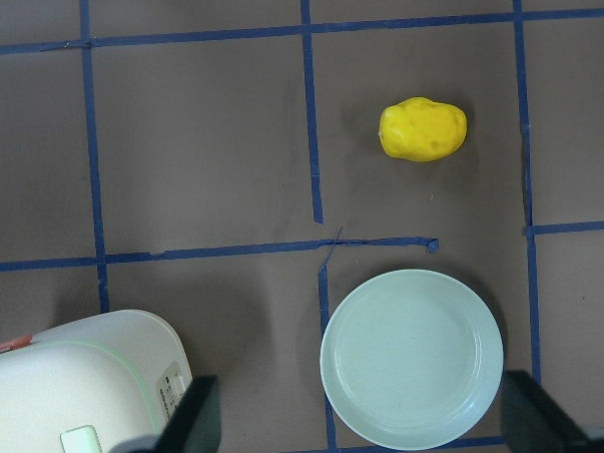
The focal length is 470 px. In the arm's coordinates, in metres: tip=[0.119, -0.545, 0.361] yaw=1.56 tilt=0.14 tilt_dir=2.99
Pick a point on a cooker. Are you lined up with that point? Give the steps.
Cooker: pixel (84, 386)
Going straight down, the gripper lands at: (328, 276)
Error right in the picture ≈ -0.187 m
Error up in the picture ≈ -0.060 m
Picture right, in the arm's axes = (cos(yaw), sin(yaw)) = (cos(1.56), sin(1.56)) = (0.011, 1.000)
Picture up, in the arm's axes = (-sin(yaw), cos(yaw)) = (-1.000, 0.011)
Move = error right · picture right + error up · picture up = -0.187 · (0.011, 1.000) + (-0.060) · (-1.000, 0.011) = (0.058, -0.188) m
Goal = tip + move = (0.119, -0.545) + (0.058, -0.188) = (0.177, -0.733) m
Distance to move = √(0.058² + (-0.188)²) = 0.197 m
Lined up (within 0.02 m)? 0.197 ≥ 0.02, so no
